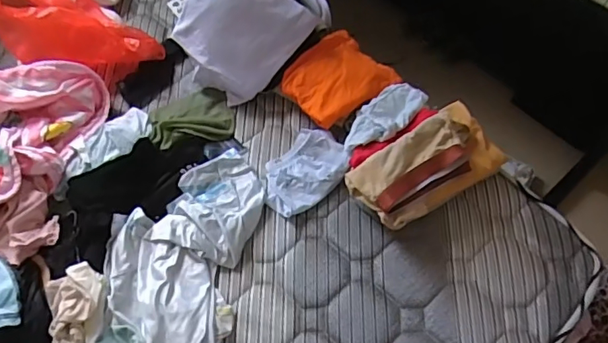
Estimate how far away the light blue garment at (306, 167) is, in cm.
102.0
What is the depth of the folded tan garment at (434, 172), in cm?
97.5
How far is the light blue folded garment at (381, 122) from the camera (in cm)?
103.4
